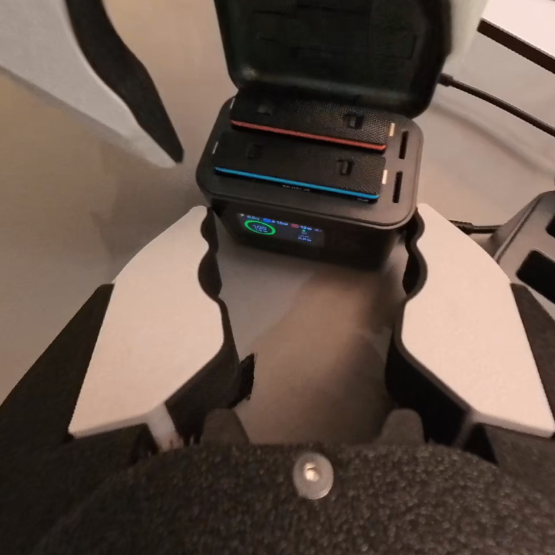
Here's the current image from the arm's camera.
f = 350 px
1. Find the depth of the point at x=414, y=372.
The point at x=414, y=372 sits 6.9 cm from the camera.
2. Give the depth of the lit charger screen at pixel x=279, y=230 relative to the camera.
The lit charger screen at pixel x=279, y=230 sits 12.8 cm from the camera.
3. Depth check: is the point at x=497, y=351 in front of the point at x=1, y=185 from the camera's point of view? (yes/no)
Yes.
